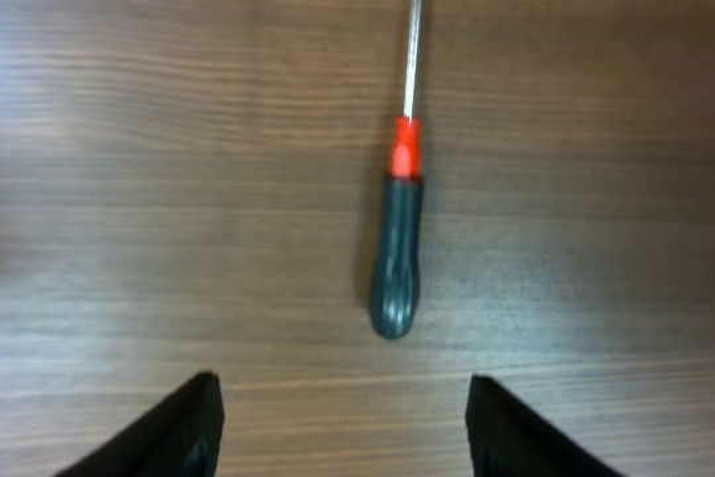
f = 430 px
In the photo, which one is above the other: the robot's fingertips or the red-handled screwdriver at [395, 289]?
The red-handled screwdriver at [395, 289] appears above the robot's fingertips in the photo.
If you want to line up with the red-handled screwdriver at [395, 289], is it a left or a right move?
My answer: right.
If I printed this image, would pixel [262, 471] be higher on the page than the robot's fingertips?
No.
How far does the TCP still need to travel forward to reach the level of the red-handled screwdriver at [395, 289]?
9.0 cm from the fingertips.
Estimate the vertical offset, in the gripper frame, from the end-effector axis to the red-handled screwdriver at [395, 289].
The gripper should go 2.8 cm down.
